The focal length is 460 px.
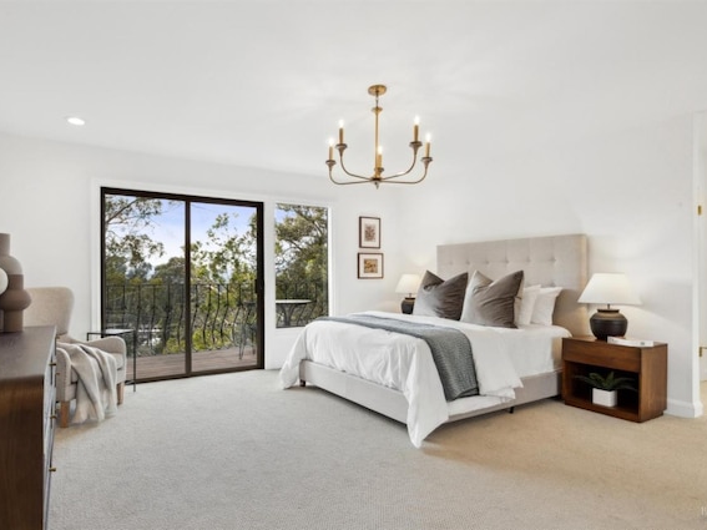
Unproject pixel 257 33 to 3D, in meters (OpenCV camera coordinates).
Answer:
(-0.50, -1.21, 2.38)

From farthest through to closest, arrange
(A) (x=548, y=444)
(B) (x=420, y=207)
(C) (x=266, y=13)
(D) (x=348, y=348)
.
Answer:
1. (B) (x=420, y=207)
2. (D) (x=348, y=348)
3. (A) (x=548, y=444)
4. (C) (x=266, y=13)

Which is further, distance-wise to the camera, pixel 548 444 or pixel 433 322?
pixel 433 322

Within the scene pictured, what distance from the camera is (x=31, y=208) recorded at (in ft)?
13.6

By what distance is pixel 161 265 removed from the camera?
192 inches

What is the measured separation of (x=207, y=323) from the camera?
17.1ft

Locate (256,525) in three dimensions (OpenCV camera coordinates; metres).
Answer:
(-0.44, 1.18, 2.07)

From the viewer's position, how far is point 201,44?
2.49 m

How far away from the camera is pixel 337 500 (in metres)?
2.31

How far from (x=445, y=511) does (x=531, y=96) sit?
2748 millimetres

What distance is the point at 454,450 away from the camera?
117 inches

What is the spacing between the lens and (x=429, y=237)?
20.1 feet

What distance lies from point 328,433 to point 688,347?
294 cm

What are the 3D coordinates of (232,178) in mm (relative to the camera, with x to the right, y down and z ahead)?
(-1407, -1000, 5288)

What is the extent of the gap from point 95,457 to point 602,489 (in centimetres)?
294

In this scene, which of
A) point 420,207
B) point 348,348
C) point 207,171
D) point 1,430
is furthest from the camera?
point 420,207

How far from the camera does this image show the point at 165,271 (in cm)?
490

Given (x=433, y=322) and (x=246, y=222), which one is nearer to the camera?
(x=433, y=322)

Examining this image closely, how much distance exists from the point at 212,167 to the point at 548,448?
4256mm

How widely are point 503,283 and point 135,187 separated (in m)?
3.80

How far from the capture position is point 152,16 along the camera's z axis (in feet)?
7.30

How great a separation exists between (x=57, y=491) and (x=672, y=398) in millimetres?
4382
